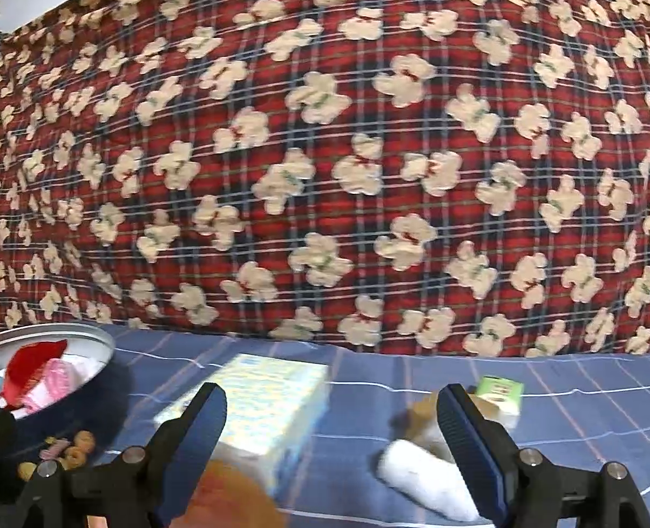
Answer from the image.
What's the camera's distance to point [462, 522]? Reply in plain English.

From the viewpoint of this photo, point [462, 522] is 155 mm away.

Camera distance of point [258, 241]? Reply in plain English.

Seen from the camera, point [258, 241] lies at a depth of 428 mm.

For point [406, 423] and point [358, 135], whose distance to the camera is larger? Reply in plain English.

As for point [406, 423] and point [358, 135], the farther away is point [358, 135].

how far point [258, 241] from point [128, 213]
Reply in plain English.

Taking depth into account, point [258, 241] and point [128, 213] are 223 mm apart.

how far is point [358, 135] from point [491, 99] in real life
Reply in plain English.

The distance from point [491, 99] to point [358, 135] is 189 mm.

